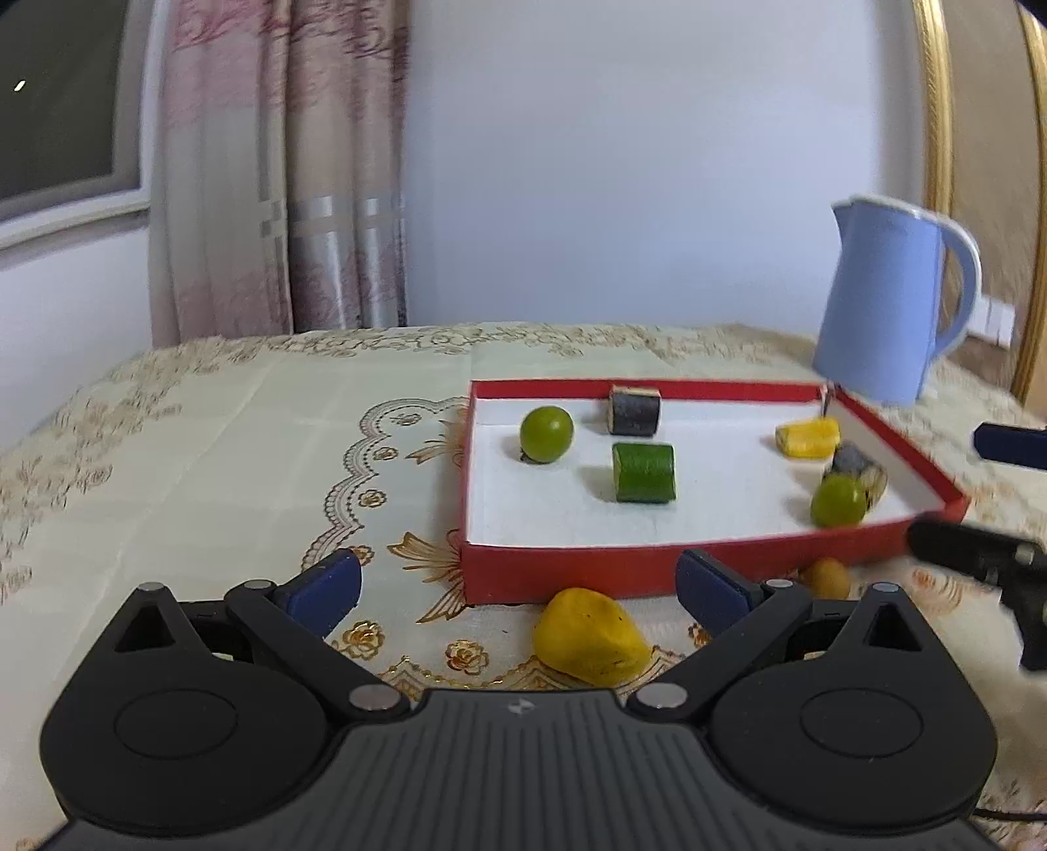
If the yellow mango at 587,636 were pushed toward the right edge of the photo, would it get horizontally farther from the blue electric kettle?
no
If a cloth were dragged sideways across the view toward the right, which would be the final one it met, the blue electric kettle or the round green fruit at 547,429?
the blue electric kettle
Suppose the round green fruit at 547,429 and the blue electric kettle were aligned directly in front of the lens, one behind the other. Which would be hidden, the round green fruit at 547,429 or the blue electric kettle?
the blue electric kettle
